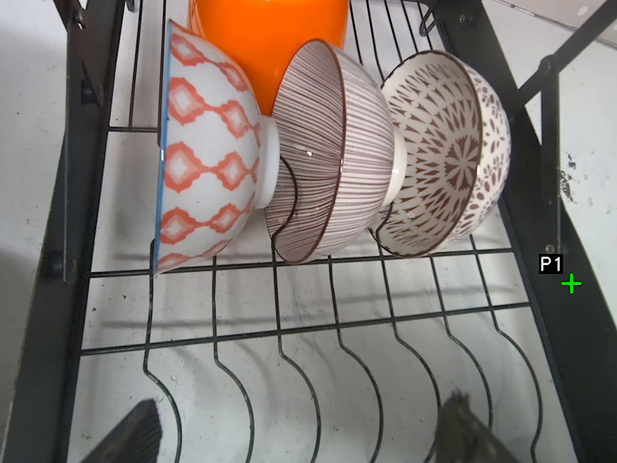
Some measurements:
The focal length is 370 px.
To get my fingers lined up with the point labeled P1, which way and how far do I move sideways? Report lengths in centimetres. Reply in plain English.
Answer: Roughly 16.4 cm right for the point labeled P1.
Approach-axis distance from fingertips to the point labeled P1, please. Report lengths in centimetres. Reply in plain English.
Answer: 11.3 cm.
